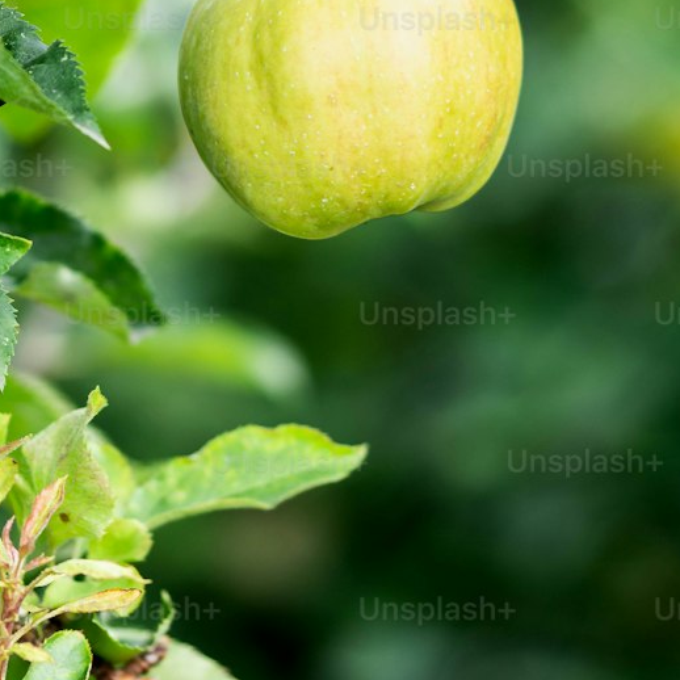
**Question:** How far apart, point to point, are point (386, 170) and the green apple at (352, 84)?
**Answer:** 2.1 cm.

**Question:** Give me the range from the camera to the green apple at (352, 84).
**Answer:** 58.5 cm.

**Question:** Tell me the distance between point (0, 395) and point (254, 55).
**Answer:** 12.1 cm.

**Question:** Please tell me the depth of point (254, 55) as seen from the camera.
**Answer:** 59.2 cm.

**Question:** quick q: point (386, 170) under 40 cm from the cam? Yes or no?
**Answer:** No.

